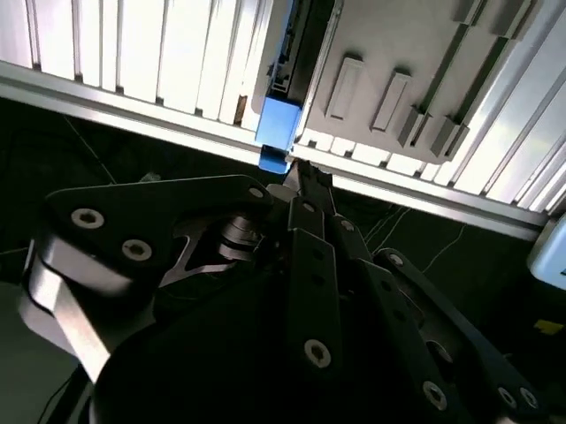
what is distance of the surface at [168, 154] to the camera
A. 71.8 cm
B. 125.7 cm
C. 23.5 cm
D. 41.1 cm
B
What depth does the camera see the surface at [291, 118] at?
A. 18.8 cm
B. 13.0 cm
A
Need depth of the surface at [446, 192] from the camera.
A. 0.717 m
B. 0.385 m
B
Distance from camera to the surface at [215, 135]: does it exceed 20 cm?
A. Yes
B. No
A
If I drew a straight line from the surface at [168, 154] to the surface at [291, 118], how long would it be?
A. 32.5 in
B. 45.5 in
B
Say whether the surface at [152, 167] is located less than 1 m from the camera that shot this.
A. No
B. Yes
A
